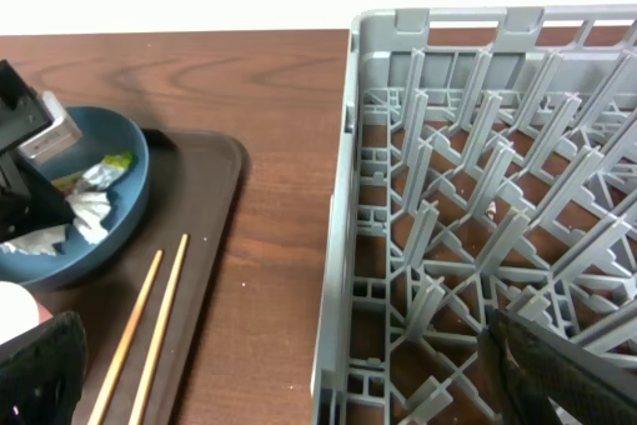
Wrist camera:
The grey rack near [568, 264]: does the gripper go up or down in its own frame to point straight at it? down
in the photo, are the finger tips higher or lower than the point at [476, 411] higher
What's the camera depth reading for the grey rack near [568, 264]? approx. 27.2 centimetres
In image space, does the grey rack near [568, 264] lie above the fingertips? yes
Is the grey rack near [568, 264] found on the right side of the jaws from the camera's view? yes
